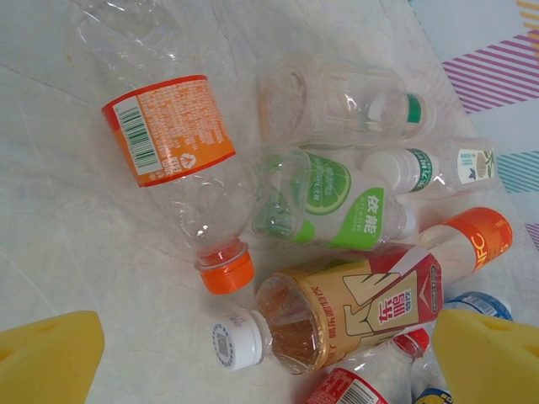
Compared with the jaws, is the green-labelled bottle at column 336, row 200 on the left or the right?

Right

Please report the distance between the fingertips and the orange-labelled bottle at column 173, row 135. Round it. Say it as you would aloud.

Four inches

Looking at the gripper, is the gold-and-red labelled bottle at column 370, row 304 off to its left or its right?

Right

